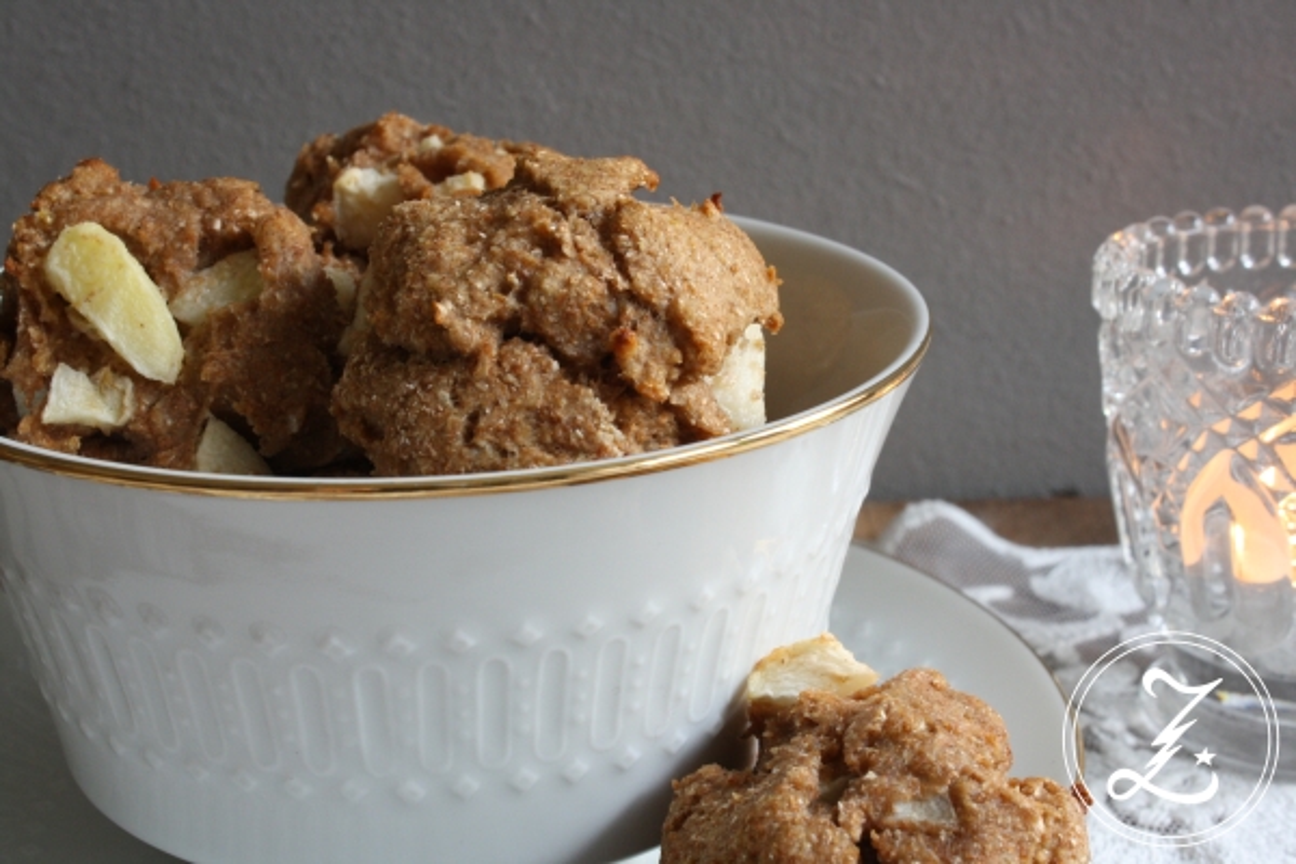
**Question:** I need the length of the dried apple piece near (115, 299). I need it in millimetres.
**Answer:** Measured along its longest side, the dried apple piece near (115, 299) is about 28 millimetres.

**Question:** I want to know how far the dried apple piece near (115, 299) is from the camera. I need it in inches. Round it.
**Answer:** The depth of the dried apple piece near (115, 299) is 12 inches.

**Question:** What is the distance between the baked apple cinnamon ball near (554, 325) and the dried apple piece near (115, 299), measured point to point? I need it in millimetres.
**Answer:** distance from the baked apple cinnamon ball near (554, 325) to the dried apple piece near (115, 299) is roughly 67 millimetres

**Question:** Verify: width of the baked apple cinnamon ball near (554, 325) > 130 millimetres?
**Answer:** Nope

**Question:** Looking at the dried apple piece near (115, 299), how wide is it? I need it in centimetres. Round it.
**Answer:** The breadth of the dried apple piece near (115, 299) is about 1 centimetre.

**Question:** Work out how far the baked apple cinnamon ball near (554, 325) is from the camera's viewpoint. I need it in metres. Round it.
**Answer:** From where the picture was taken, the baked apple cinnamon ball near (554, 325) is about 0.31 metres away.

